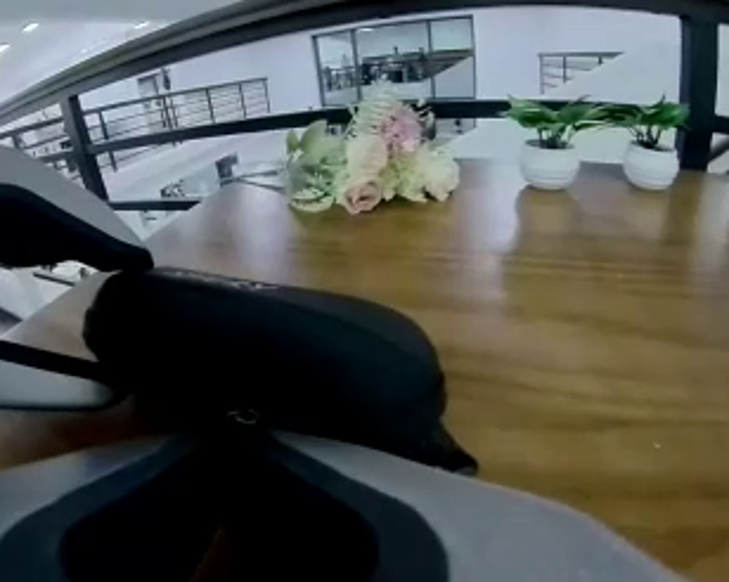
As far as I can tell, the case near (266, 334) is 4.5 inches from the camera.
Pixel (507, 277) appears at a camera distance of 9.4 inches.
Along the camera's viewing axis, pixel (218, 145) is 178.8 inches out.
